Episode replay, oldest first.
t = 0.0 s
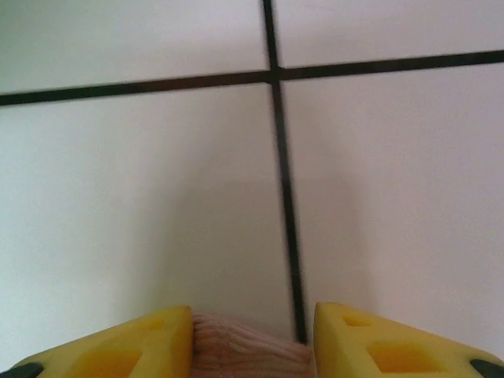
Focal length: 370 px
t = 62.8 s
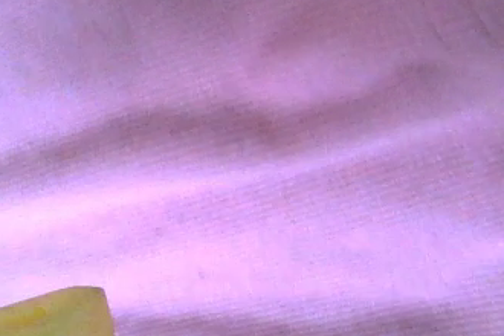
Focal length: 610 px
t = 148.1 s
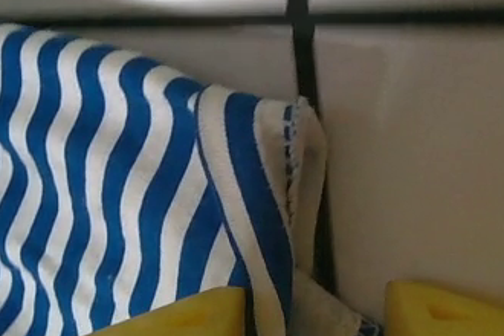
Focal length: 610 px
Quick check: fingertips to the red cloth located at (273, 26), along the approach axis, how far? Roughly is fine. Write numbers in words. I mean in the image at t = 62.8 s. Thirty-eight millimetres.
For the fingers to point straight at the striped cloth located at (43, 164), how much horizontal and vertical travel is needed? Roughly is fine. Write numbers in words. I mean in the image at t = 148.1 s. Left fifty-seven millimetres / up two millimetres.
